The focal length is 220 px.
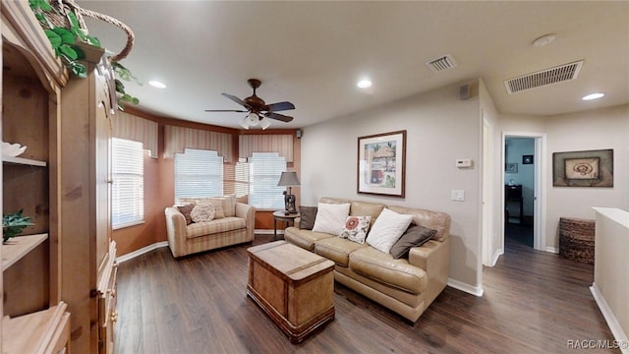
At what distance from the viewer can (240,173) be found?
501 centimetres

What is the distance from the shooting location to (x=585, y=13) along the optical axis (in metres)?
1.47

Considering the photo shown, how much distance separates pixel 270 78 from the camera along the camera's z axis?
2.46 meters

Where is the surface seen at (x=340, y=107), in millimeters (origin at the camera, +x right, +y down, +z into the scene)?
(411, -1093, 3523)

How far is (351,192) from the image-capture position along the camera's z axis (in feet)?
12.7

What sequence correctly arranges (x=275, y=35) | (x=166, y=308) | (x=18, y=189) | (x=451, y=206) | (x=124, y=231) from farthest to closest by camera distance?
(x=124, y=231), (x=451, y=206), (x=166, y=308), (x=275, y=35), (x=18, y=189)

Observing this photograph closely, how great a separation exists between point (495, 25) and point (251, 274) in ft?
9.88

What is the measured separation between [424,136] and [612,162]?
3067mm

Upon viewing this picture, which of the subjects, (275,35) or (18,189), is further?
(275,35)

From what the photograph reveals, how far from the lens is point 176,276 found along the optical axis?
2887mm

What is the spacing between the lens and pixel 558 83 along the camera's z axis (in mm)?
2494

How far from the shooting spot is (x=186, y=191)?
14.4 feet

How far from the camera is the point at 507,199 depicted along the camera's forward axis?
240 inches

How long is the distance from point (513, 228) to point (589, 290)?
11.1 feet

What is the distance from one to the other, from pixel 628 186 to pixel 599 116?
1.09 m

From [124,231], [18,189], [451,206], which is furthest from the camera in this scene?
[124,231]

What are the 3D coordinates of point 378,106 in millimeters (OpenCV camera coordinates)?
(982, -1071, 3406)

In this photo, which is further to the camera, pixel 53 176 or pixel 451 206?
pixel 451 206

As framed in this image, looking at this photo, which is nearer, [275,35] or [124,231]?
[275,35]

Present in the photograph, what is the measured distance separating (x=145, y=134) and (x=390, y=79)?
387cm

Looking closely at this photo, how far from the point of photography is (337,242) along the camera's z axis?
9.35 feet

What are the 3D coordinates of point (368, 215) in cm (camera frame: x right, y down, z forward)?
(76, 55, 317)

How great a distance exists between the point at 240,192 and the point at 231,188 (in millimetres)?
207
